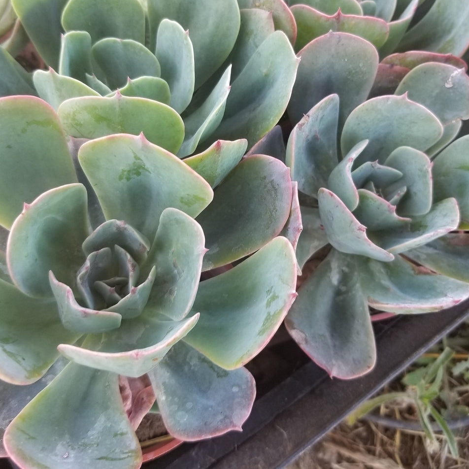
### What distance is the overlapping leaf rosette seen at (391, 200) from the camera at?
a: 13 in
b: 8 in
a

